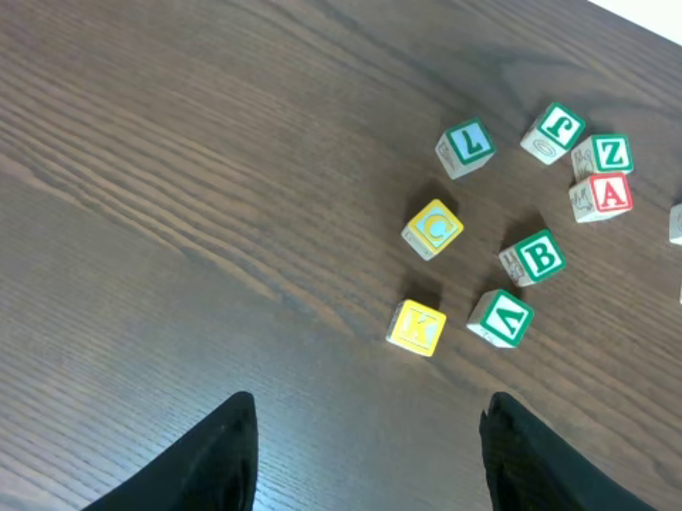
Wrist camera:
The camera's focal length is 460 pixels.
* **end effector to the green-faced cube at pixel (466, 148) axial:** 10.4 inches.
* **the green-faced cube at pixel (466, 148) horizontal side vs hand:** Right.
* **the red-faced cube at pixel (598, 196) lateral side vs the fingertips:** Right.
* **fingertip-to-yellow cube at pixel (418, 321) distance:** 8.6 inches.
* **end effector advance needed to reach the red-faced cube at pixel (598, 196):** 10.0 inches.
